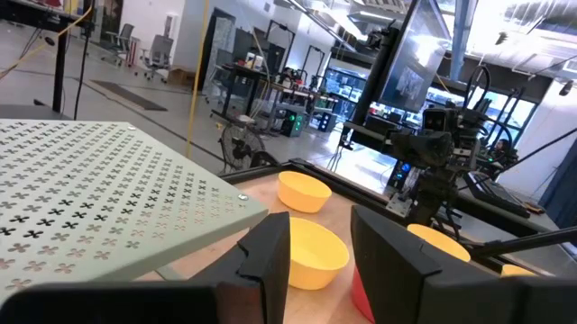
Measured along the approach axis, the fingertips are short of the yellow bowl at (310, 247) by 27.6 cm.
